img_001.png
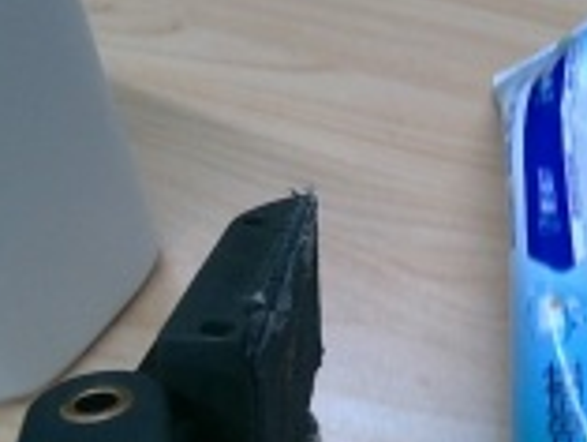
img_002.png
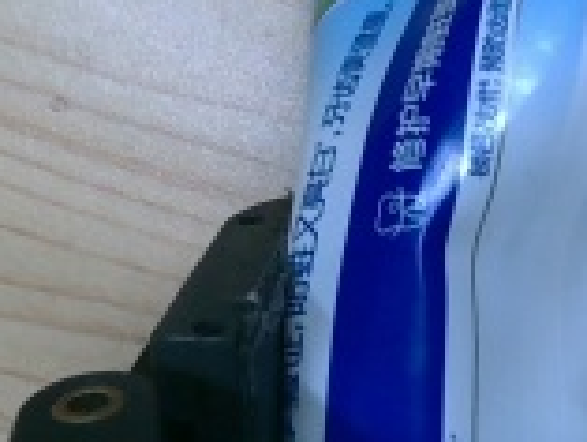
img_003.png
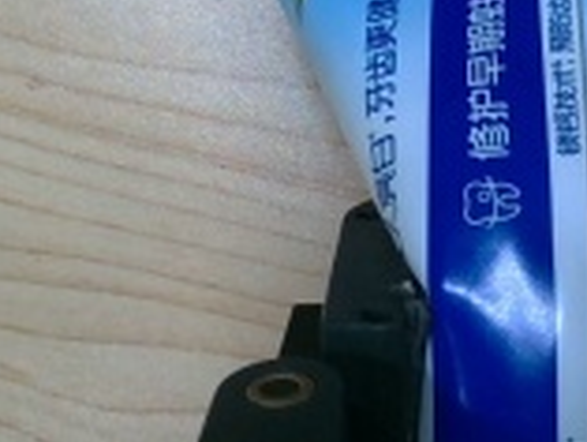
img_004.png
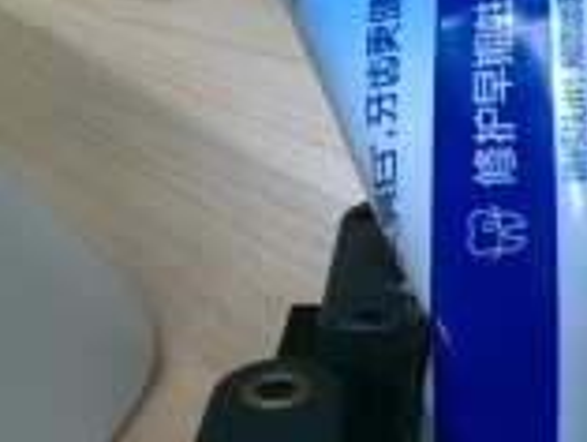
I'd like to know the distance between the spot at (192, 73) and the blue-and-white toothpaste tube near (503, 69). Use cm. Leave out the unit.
17.2
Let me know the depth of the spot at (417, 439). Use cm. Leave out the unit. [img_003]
8.3
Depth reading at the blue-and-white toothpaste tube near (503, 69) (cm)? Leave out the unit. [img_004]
8.2
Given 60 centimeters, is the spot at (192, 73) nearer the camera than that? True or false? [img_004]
true
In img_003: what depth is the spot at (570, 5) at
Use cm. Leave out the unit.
8.1
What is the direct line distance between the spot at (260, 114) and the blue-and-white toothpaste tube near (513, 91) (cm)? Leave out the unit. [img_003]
5.1
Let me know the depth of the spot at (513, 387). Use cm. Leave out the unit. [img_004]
8.0
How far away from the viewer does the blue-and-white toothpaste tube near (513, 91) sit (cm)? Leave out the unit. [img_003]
8.1
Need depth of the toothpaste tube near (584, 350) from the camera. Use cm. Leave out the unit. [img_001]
16.3
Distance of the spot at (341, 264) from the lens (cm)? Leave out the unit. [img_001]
23.4
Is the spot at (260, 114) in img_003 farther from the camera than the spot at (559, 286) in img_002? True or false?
true
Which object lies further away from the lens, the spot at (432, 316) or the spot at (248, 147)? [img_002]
spot at (248, 147)
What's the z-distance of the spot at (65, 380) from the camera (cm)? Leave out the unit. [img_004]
17.0
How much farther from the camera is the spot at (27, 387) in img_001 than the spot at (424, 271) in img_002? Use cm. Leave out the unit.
13.6
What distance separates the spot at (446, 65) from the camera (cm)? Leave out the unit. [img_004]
8.4
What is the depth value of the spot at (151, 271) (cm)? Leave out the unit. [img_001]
23.5
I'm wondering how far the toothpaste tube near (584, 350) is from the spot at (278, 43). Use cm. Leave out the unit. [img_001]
18.6
